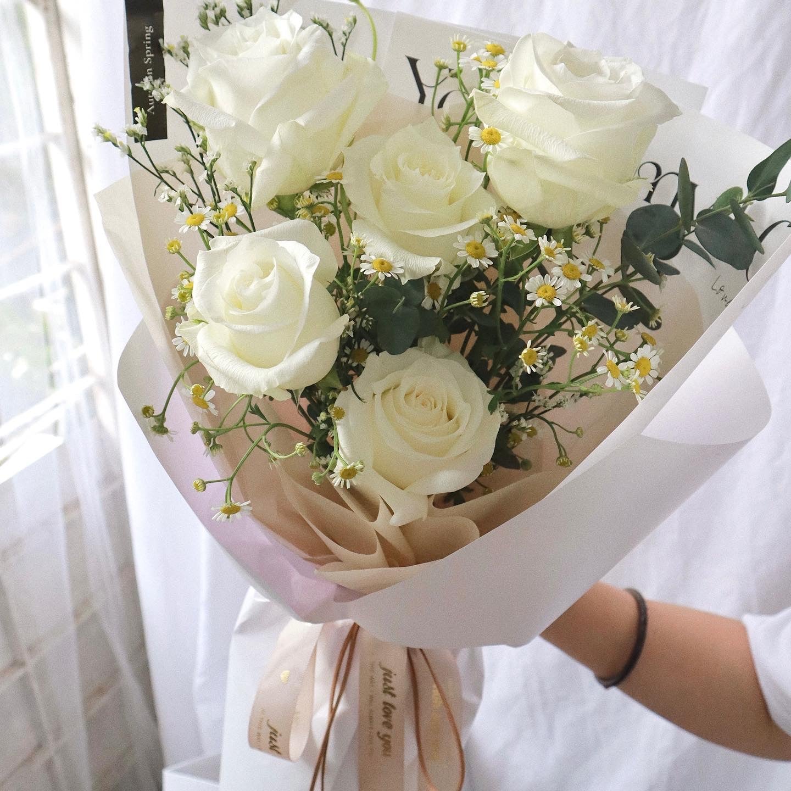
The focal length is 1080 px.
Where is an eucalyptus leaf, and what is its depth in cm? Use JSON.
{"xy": [686, 196], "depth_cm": 48.8}
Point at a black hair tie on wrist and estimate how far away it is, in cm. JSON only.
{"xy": [636, 643], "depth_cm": 66.3}
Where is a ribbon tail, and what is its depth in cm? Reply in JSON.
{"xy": [285, 695], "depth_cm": 58.9}
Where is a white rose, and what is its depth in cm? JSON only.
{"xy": [277, 100], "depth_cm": 45.1}
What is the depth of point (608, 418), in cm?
54.1
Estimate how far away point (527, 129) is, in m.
0.446
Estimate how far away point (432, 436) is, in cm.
46.6
